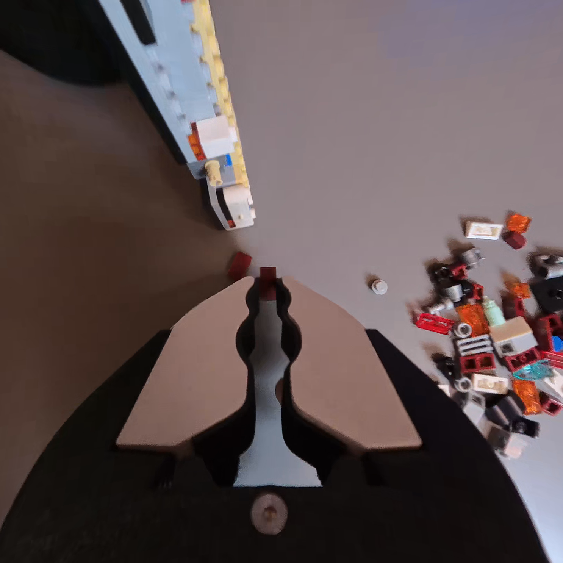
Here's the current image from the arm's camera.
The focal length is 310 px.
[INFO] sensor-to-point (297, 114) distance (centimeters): 18.4
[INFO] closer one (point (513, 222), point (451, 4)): point (513, 222)
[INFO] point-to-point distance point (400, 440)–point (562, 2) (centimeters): 27.7
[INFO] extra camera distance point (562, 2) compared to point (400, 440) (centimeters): 13.4
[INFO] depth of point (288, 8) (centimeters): 19.5
